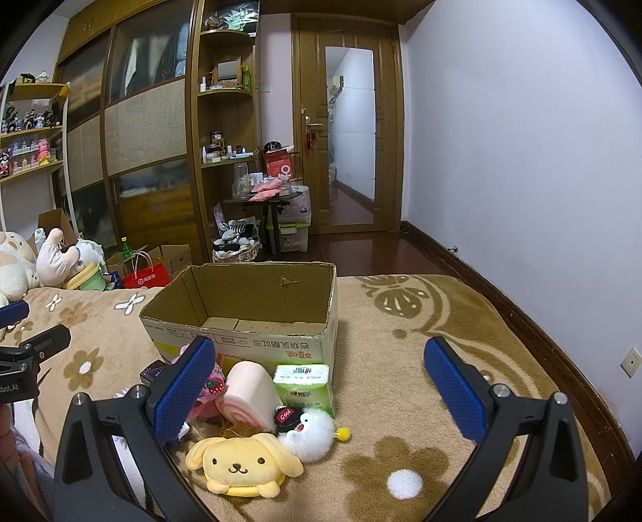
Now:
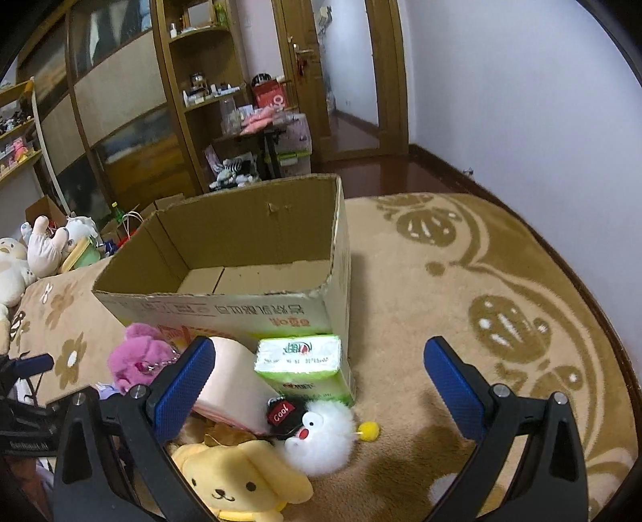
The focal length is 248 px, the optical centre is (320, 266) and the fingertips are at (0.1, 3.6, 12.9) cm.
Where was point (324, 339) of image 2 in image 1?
[319, 366]
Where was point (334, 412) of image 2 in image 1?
[321, 414]
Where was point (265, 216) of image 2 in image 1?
[278, 286]
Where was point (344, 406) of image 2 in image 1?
[327, 414]
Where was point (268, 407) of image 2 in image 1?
[275, 411]
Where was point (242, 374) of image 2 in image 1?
[263, 384]
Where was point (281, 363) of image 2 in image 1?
[291, 378]
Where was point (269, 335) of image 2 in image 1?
[283, 363]
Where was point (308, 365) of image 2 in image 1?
[308, 380]
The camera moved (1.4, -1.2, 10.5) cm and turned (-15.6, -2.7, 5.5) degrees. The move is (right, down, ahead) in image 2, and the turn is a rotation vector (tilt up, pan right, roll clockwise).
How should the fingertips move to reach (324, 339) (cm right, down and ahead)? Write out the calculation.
In image 1: (319, 366)
Lens distortion: too large to triangulate
Depth ≈ 14.5 cm
Right of the camera = (x - centre x) · depth / focal length = (324 - 320) · 14.5 / 248 = 0.2 cm
Down from the camera = (y - centre y) · depth / focal length = (339 - 266) · 14.5 / 248 = 4.3 cm
Offset = (right, down, depth) - fingertips = (0.2, 4.3, 14.5) - (0.1, 3.6, 12.9) = (0.1, 0.7, 1.6) cm
Would closing now pinch that exact spot? maybe
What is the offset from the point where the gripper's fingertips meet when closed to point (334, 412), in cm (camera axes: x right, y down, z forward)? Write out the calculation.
In image 1: (321, 414)
Lens distortion: too large to triangulate
Depth ≈ 14.1 cm
Right of the camera ≈ 0.9 cm
Down from the camera ≈ 9.5 cm
Offset = (right, down, depth) - fingertips = (0.9, 9.5, 14.1) - (0.1, 3.6, 12.9) = (0.8, 5.9, 1.2) cm
Would closing now pinch that exact spot? no
